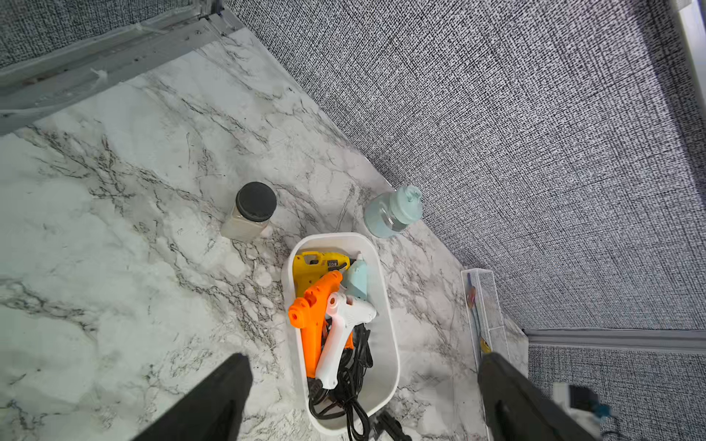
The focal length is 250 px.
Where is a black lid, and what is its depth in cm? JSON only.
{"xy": [256, 199], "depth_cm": 28.4}
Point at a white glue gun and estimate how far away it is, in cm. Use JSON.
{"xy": [351, 311], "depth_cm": 34.3}
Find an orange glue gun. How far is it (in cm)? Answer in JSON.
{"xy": [307, 309], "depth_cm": 29.8}
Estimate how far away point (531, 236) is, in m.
0.585
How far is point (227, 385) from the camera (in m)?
0.082
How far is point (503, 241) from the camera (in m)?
0.626
